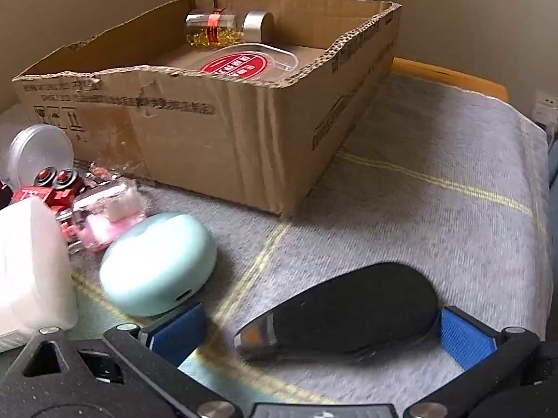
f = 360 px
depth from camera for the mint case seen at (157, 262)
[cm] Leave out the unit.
14.3
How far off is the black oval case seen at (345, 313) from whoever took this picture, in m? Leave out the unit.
0.132
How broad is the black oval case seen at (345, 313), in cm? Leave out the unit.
3.3
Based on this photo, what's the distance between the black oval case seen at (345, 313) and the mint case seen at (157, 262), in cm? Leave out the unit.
8.3
